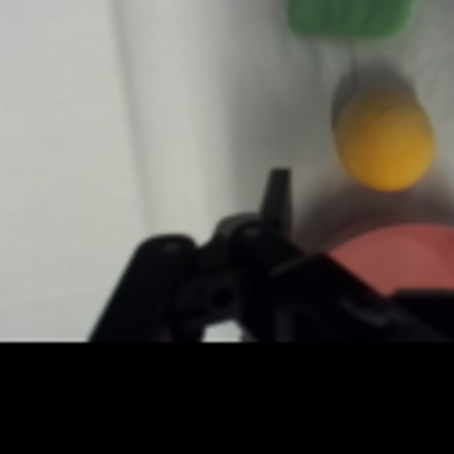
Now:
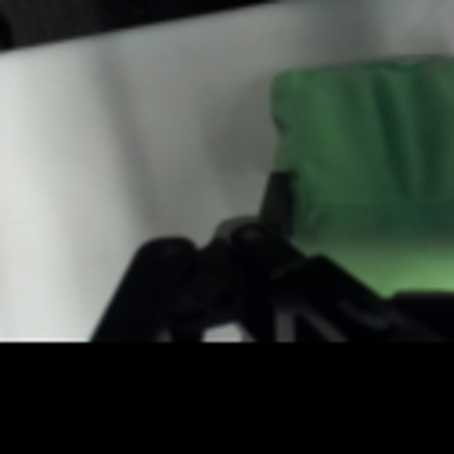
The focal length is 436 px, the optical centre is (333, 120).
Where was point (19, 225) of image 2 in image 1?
out of view
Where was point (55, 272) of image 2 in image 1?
out of view
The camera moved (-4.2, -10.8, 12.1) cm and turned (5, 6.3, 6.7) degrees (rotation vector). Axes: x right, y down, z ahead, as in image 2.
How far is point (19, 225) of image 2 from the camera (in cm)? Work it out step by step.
Same point in image 1: out of view, so can't triangulate
Estimated depth ≈ 16.2 cm
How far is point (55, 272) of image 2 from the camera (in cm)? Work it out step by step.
Same point in image 1: out of view, so can't triangulate
Estimated depth ≈ 16.6 cm
